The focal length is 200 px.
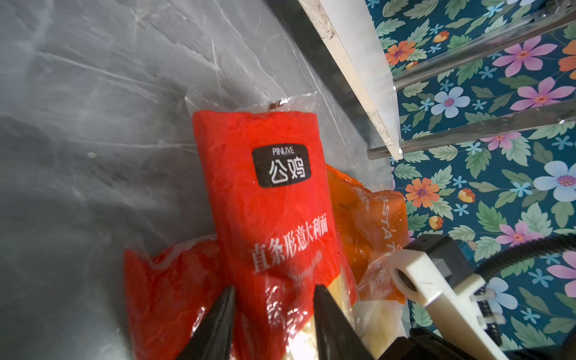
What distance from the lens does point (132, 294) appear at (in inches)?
3.81

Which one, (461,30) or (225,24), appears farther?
(461,30)

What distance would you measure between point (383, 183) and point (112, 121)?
0.60 metres

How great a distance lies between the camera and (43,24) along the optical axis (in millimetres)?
99

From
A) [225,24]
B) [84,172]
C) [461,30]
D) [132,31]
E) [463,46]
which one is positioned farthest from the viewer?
[463,46]

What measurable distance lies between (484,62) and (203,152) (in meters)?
0.86

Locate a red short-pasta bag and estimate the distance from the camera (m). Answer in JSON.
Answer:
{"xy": [168, 296], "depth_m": 0.096}

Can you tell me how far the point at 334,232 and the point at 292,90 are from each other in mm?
192

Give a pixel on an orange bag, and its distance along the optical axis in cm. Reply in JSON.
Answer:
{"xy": [367, 211], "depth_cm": 24.6}

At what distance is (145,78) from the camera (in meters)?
0.13

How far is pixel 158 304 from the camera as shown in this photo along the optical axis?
0.10 m

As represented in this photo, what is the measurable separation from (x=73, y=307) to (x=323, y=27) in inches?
10.98

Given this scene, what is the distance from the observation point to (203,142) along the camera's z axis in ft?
0.31

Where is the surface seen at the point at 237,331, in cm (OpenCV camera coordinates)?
(-1.3, 4.7, 6.6)

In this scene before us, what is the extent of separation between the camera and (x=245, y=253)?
0.299ft

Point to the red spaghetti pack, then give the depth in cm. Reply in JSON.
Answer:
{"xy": [268, 218], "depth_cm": 9.9}

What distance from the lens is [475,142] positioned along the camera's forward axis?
1.924 ft

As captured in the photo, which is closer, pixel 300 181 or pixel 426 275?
pixel 300 181

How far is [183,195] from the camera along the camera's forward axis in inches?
5.44

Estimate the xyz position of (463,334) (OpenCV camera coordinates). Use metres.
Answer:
(0.130, 0.100, 0.140)
